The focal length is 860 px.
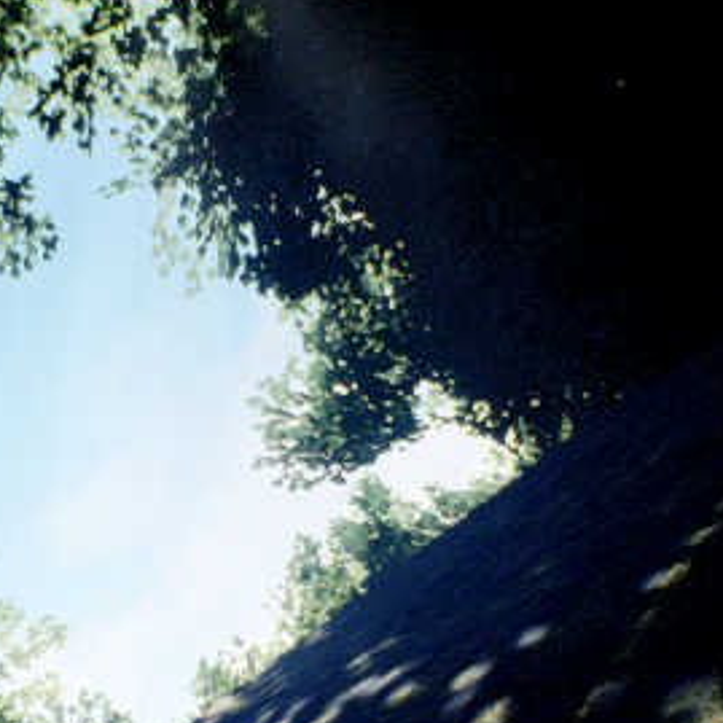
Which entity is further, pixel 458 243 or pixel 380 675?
pixel 458 243

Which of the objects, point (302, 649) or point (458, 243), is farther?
point (458, 243)

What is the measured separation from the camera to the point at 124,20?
55.9 feet

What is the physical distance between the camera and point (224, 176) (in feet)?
52.5

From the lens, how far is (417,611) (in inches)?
200

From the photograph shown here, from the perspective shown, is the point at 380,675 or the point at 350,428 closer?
the point at 380,675

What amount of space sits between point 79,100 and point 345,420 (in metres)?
12.3

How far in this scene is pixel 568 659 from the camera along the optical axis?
2393mm

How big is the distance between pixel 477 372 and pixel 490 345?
0.87 metres

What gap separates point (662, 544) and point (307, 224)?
50.8 feet

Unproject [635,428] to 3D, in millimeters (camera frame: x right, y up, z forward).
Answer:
(2414, -674, 8430)

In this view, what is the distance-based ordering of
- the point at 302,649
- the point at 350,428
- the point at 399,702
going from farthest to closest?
the point at 350,428, the point at 302,649, the point at 399,702

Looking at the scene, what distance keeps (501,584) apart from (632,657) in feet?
7.18

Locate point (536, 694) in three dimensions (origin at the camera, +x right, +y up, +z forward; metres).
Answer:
(0.45, -0.87, 2.24)

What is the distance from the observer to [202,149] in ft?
52.5

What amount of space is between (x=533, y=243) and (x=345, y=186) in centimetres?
406

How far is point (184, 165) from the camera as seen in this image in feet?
51.5

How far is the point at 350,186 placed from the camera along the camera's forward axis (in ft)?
52.7

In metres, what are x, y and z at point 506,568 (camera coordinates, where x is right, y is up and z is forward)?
(0.75, -1.12, 4.69)

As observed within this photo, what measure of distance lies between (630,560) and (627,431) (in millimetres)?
5702

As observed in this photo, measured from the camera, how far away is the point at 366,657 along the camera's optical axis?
451 centimetres

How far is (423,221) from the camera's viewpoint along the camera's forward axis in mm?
16929

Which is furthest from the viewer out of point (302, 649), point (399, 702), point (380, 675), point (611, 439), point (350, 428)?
point (350, 428)
